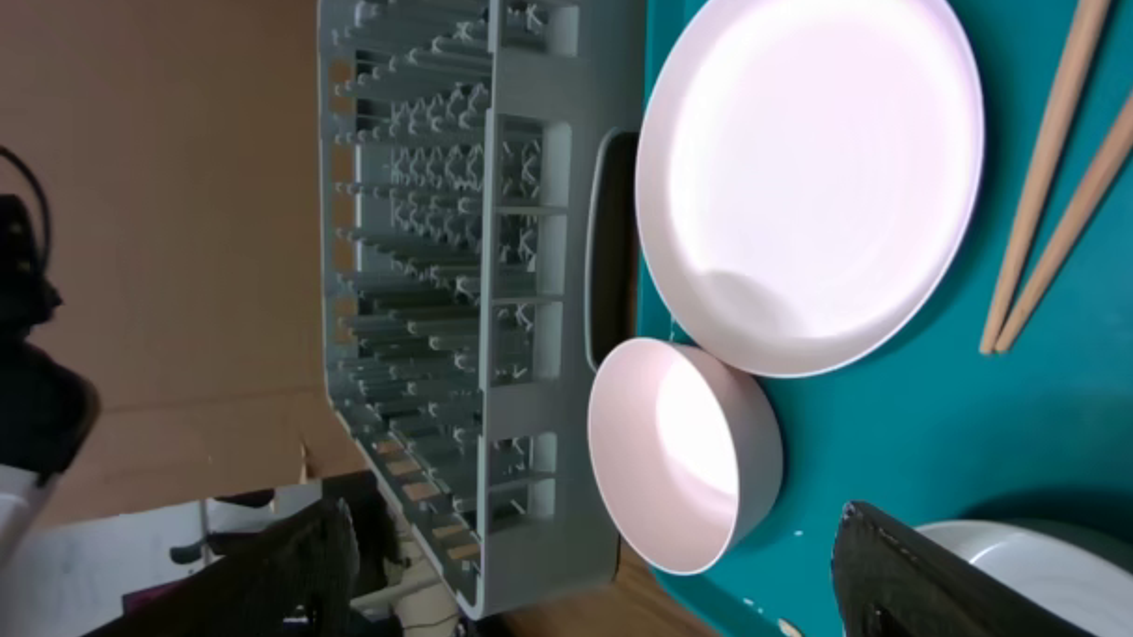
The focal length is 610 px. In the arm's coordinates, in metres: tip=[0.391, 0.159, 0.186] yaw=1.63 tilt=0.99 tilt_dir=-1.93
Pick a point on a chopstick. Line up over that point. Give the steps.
Chopstick: at (1040, 164)
Going straight down, the gripper lands at: (1042, 388)
Error right in the picture ≈ -0.002 m
Error up in the picture ≈ 0.074 m
Picture right, in the arm's axes = (cos(yaw), sin(yaw)) = (cos(1.63), sin(1.63)) = (-0.059, 0.998)
Picture up, in the arm's axes = (-sin(yaw), cos(yaw)) = (-0.998, -0.059)
Move = error right * picture right + error up * picture up = -0.002 * (-0.059, 0.998) + 0.074 * (-0.998, -0.059) = (-0.074, -0.006) m
Target = tip + move = (0.391, 0.159) + (-0.074, -0.006) = (0.317, 0.153) m
Length of the move = sqrt((-0.074)^2 + (-0.006)^2) = 0.074 m
Lined up already (within 0.02 m)? 0.074 >= 0.02, so no
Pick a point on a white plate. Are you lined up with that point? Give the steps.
White plate: at (813, 129)
Going straight down, the gripper lands at: (1042, 388)
Error right in the picture ≈ -0.094 m
Error up in the picture ≈ 0.102 m
Picture right, in the arm's axes = (cos(yaw), sin(yaw)) = (cos(1.63), sin(1.63)) = (-0.059, 0.998)
Picture up, in the arm's axes = (-sin(yaw), cos(yaw)) = (-0.998, -0.059)
Move = error right * picture right + error up * picture up = -0.094 * (-0.059, 0.998) + 0.102 * (-0.998, -0.059) = (-0.096, -0.100) m
Target = tip + move = (0.391, 0.159) + (-0.096, -0.100) = (0.295, 0.059) m
Length of the move = sqrt((-0.096)^2 + (-0.100)^2) = 0.139 m
Lined up (within 0.02 m)? 0.139 >= 0.02, so no
